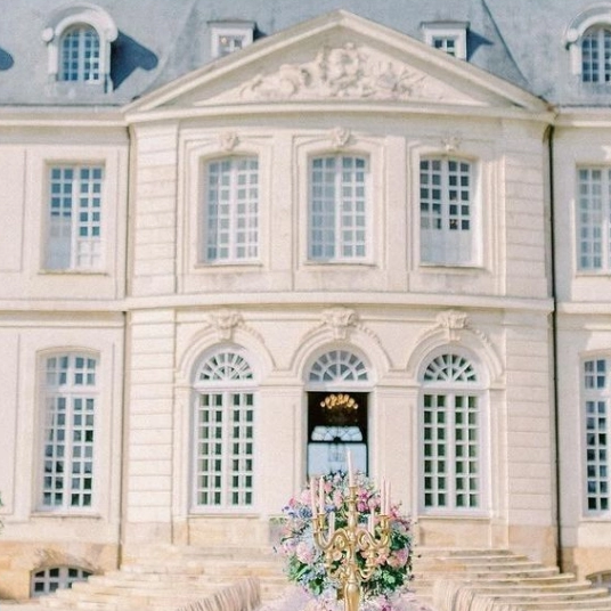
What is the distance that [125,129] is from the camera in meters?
19.9

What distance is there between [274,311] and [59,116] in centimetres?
496

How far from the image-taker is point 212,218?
751 inches

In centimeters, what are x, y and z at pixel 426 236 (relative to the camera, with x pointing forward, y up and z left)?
(1884, 109, -193)

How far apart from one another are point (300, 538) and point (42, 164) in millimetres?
14369

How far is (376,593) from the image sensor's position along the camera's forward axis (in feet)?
21.0

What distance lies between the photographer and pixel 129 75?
67.1ft

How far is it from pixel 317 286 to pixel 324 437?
235 centimetres

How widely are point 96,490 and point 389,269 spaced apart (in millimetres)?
5875

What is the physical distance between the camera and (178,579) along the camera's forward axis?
16.7m

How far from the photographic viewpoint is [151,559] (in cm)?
1748

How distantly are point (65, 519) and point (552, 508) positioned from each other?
772 cm

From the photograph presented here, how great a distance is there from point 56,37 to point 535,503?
11.0 meters

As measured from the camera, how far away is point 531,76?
20.2 m

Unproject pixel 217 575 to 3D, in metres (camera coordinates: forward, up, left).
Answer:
(16.71, -3.86, 1.27)

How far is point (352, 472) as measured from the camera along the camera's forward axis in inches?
233

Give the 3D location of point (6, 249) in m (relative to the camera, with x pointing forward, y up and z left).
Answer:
(19.77, 0.90, 4.90)

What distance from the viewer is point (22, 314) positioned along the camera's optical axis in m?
19.5
